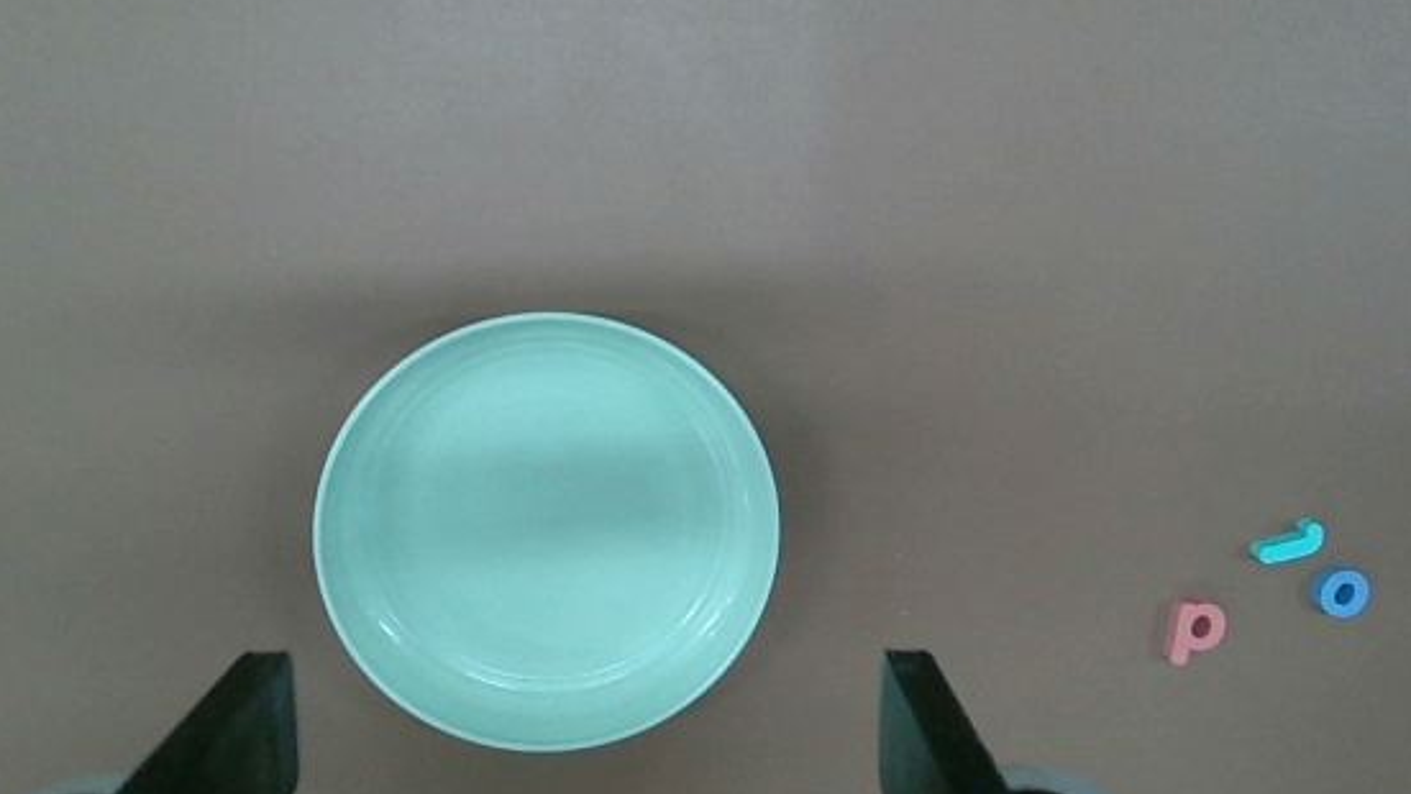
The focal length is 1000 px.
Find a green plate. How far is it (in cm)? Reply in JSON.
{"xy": [546, 505], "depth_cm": 44.3}
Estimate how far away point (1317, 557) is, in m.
0.48
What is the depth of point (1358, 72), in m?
0.45
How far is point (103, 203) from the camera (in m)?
0.41
